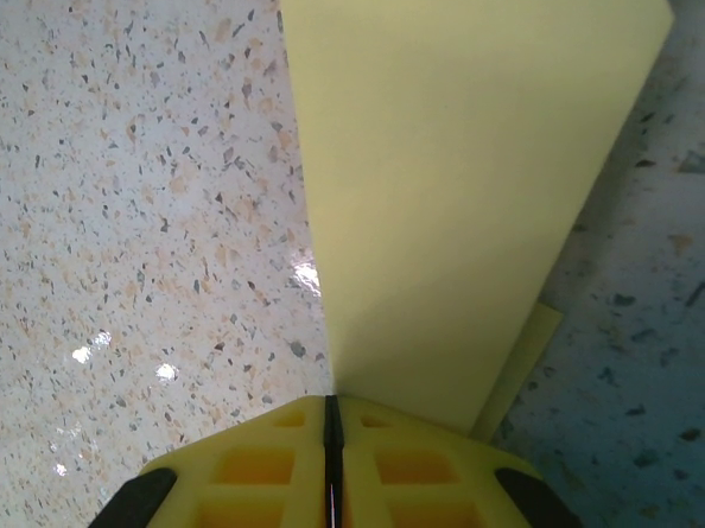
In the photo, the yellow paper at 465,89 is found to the right of the gripper.
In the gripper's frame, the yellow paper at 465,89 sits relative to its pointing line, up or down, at 63mm up.
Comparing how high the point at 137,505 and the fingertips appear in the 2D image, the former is lower.
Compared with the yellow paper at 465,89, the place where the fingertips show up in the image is lower.
